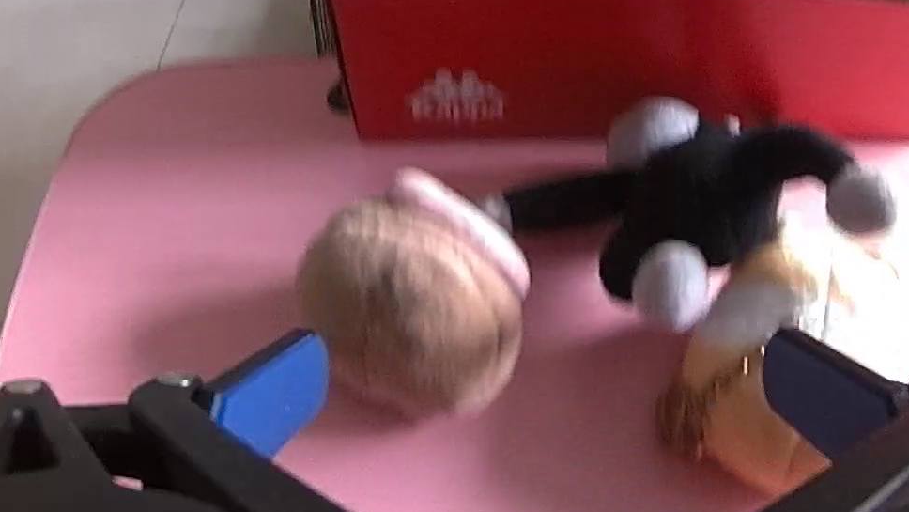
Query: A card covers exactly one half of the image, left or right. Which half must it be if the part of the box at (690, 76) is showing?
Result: Left
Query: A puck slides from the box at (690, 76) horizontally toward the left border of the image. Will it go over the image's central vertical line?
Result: Yes
